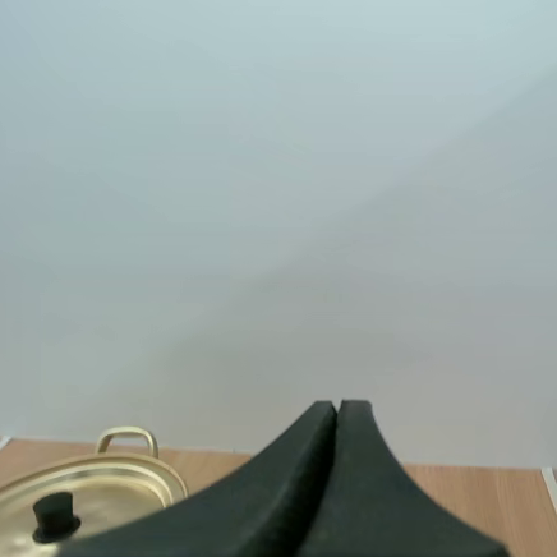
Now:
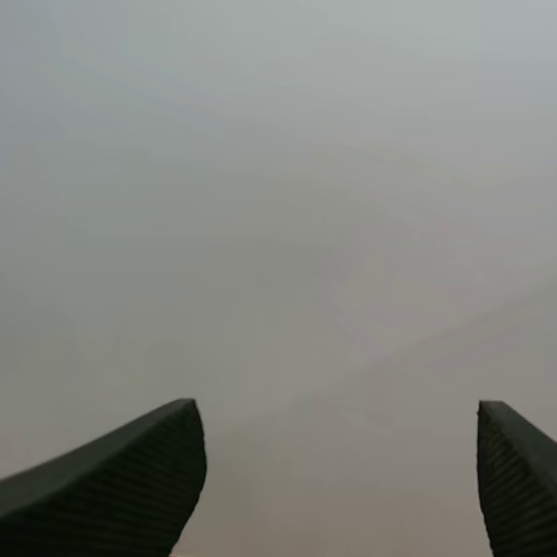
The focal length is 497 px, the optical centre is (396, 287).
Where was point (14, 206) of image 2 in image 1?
[45, 51]
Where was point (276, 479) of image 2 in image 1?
[302, 339]
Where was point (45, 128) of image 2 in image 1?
out of view
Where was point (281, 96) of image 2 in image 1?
out of view
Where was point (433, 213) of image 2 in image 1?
[435, 12]
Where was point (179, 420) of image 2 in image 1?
on the gripper
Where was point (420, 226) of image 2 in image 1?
[425, 27]
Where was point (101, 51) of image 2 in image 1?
out of view
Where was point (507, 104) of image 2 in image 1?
out of view
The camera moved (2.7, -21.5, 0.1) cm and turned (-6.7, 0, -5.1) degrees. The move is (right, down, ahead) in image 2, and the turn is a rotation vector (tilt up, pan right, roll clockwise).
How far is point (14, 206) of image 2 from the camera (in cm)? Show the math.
Match in image 1: (45, 51)
Lens distortion: too large to triangulate
Depth: about 39.8 cm
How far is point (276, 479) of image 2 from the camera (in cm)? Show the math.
Match in image 1: (302, 339)
Lens distortion: small
With the camera's turn undone = (302, 339) rotated by (6.7, 0, 5.1) degrees = (301, 272)
Disparity in y = 272 - 479 = -207 px
Pixels from centre = 272 - 287 = -15 px
Depth = (focal length * move down - pixels from centre * move ahead) / disparity = (497 * (-21.5) - (-15) * 0.1) / (-207) = (-10685.5 - (-1.5)) / (-207) = -10684 / (-207) = 51.6 cm
